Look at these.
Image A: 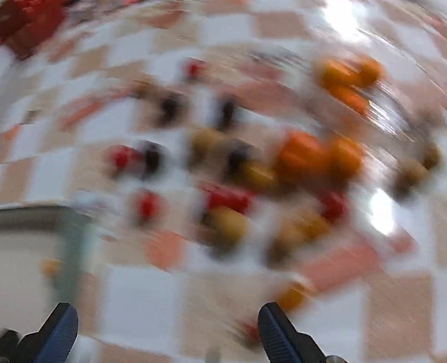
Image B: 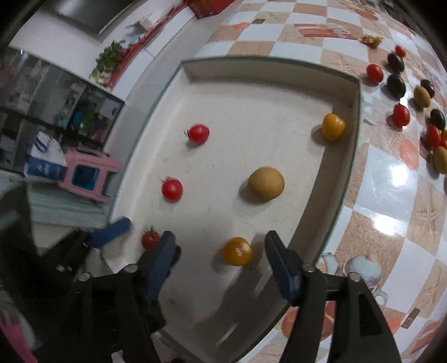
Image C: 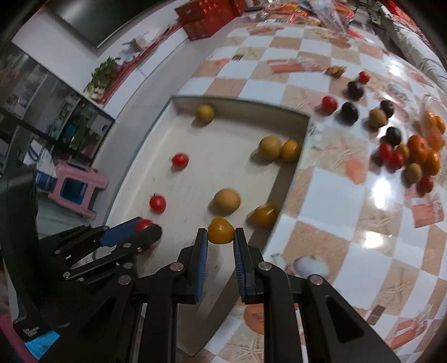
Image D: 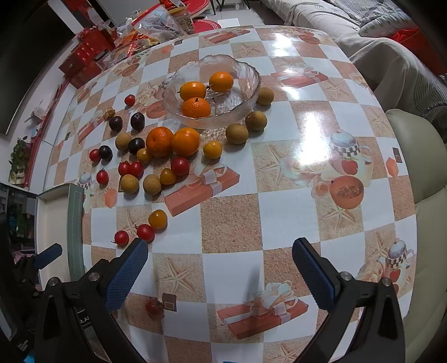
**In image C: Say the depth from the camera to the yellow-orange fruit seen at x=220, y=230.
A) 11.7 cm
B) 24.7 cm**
A

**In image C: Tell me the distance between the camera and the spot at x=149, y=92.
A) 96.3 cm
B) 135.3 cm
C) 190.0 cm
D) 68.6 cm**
B

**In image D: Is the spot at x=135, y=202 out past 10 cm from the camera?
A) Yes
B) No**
A

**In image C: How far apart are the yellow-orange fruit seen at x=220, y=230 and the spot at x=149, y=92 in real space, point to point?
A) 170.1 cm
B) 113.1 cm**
A

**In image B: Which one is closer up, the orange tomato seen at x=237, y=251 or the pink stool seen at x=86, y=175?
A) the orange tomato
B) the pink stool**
A

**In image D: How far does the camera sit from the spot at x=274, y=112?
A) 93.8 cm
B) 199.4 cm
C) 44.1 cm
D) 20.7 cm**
D

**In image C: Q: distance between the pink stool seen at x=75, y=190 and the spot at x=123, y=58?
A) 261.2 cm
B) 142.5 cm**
B

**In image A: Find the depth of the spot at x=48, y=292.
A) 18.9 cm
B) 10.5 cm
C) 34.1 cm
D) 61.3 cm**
A

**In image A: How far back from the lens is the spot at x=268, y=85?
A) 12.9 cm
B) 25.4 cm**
B

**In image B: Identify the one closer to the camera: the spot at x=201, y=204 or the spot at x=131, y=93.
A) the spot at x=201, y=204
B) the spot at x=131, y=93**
A

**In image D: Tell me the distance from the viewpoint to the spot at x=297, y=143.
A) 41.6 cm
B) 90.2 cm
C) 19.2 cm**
C

